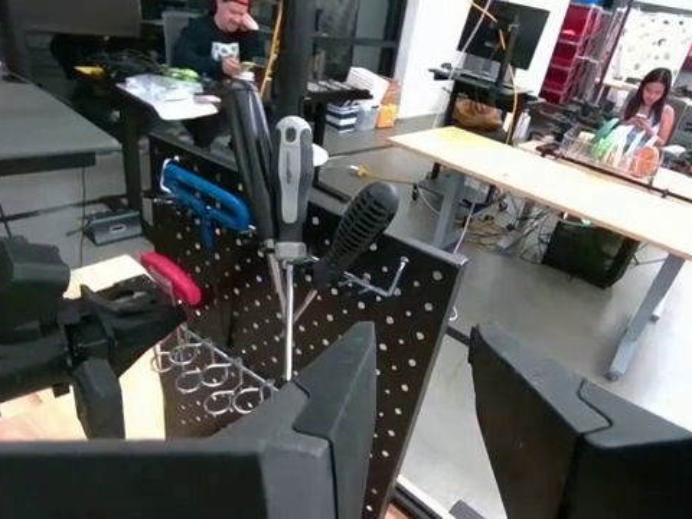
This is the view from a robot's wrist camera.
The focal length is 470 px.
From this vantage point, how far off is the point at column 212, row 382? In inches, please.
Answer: about 19.7 in
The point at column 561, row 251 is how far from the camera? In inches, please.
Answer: about 118.1 in
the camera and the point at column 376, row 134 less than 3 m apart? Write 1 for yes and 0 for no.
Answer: 0
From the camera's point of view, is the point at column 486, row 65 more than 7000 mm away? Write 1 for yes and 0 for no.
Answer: 0
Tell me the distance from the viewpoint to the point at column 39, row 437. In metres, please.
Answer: about 0.654 m
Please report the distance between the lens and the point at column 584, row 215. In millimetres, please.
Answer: about 2019 mm
